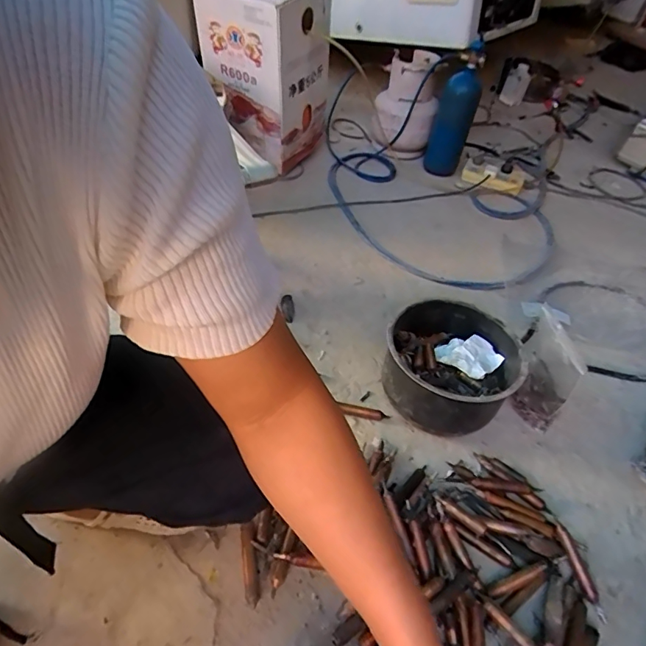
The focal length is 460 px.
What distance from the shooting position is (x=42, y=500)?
40.3 cm

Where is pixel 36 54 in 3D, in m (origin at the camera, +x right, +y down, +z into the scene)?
(-0.096, -0.090, 0.155)

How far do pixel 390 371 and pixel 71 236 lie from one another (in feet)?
2.106

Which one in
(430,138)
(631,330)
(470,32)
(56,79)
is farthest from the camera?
(430,138)

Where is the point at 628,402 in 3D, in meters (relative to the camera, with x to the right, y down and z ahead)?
(0.596, 0.154, 0.900)

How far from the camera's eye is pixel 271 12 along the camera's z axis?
0.992 m

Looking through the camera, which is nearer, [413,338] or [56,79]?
[56,79]

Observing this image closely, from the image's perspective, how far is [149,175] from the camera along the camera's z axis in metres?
0.189

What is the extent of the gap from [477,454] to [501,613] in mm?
238

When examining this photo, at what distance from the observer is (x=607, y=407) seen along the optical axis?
2.943 feet

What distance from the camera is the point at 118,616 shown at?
582 mm

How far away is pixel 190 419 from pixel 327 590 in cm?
40.9

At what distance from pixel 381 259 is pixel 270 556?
71.0cm

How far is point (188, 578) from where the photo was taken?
625 millimetres

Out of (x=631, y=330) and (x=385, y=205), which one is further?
(x=385, y=205)

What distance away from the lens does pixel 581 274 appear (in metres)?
1.161

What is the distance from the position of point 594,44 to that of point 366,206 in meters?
1.633

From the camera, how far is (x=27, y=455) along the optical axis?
0.266 meters

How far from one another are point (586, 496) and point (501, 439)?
155mm

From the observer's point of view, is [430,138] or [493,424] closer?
[493,424]

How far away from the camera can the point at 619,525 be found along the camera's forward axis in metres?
0.727

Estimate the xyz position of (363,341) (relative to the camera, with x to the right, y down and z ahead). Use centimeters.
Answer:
(8.6, 3.9, 96.9)

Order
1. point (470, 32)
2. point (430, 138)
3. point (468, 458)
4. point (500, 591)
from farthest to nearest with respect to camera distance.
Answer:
point (430, 138) → point (470, 32) → point (468, 458) → point (500, 591)
